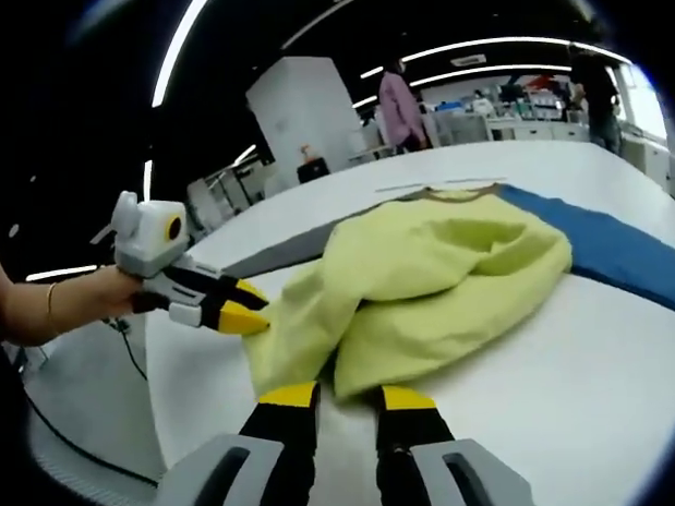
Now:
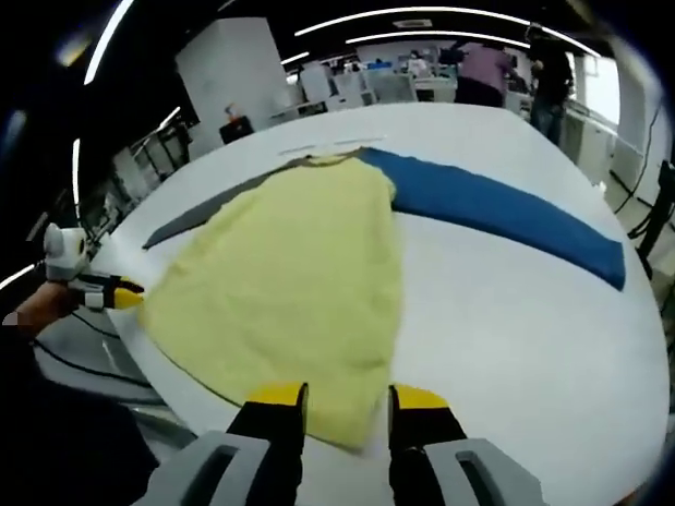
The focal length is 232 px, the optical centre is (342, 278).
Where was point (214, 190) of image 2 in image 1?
[295, 229]
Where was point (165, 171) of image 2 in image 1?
[240, 206]
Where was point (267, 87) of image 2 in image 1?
[341, 130]
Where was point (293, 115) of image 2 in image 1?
[370, 158]
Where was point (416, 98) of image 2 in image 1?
[491, 138]
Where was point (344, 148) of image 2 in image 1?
[465, 186]
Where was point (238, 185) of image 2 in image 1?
[328, 226]
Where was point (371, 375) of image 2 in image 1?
out of view
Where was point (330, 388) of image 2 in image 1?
out of view
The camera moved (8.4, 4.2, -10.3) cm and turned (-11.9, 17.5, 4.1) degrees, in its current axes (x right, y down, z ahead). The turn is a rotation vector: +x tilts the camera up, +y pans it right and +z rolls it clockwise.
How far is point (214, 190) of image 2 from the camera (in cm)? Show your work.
Match in image 1: (295, 229)
Lens distortion: too large to triangulate
Estimated depth ~ 49.7 cm
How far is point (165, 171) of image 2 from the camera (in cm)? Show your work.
Match in image 1: (240, 206)
Lens distortion: too large to triangulate
Estimated depth ~ 360.9 cm
